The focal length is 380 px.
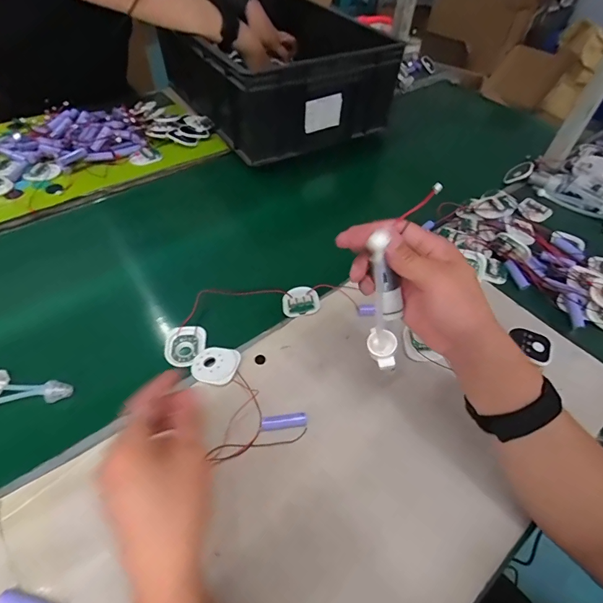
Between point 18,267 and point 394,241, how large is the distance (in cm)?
57.9

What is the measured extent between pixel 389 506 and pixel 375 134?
2.451 ft

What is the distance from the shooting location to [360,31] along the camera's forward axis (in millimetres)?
813

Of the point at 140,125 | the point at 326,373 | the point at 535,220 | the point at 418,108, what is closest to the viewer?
the point at 326,373

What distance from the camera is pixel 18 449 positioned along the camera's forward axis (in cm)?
52.0

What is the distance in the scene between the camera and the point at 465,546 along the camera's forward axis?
0.36m

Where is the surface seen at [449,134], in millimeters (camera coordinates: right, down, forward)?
(479, -541, 1237)

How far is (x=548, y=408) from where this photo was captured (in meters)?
0.33

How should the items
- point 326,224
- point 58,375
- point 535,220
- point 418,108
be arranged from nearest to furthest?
1. point 58,375
2. point 535,220
3. point 326,224
4. point 418,108

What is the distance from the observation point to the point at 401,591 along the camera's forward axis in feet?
1.14

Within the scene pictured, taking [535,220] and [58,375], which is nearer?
[58,375]

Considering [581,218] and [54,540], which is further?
[581,218]

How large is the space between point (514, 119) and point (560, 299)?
2.491 ft

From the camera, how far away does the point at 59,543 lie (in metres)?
0.35

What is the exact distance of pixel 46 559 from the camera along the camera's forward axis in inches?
13.42

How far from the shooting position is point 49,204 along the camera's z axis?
647mm

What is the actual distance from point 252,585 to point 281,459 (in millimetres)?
110

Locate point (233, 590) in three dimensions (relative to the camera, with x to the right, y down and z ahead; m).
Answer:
(-0.059, 0.250, 0.331)

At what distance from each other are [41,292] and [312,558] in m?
0.55

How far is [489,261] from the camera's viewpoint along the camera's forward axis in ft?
1.95

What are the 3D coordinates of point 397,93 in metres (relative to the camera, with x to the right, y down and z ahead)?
(0.266, -0.573, 1.057)

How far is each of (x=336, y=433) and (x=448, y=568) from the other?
0.15 meters

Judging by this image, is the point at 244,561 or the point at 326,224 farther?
the point at 326,224
